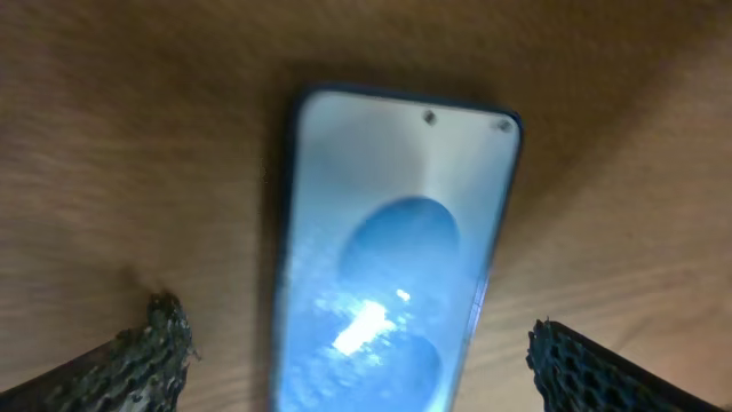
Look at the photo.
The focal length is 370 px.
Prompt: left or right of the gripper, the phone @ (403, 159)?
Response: right

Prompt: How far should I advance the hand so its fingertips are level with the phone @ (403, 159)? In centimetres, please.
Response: 3.2

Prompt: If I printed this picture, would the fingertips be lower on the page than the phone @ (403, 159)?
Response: yes

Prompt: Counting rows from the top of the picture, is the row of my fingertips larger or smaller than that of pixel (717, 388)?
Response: smaller

